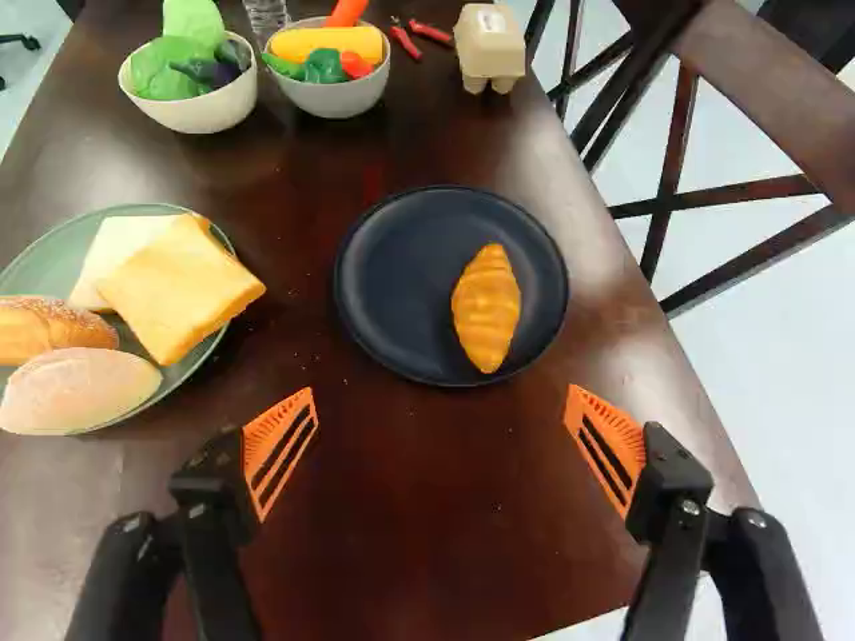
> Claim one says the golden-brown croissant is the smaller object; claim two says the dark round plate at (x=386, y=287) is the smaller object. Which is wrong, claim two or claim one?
claim two
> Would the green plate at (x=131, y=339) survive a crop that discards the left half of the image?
no
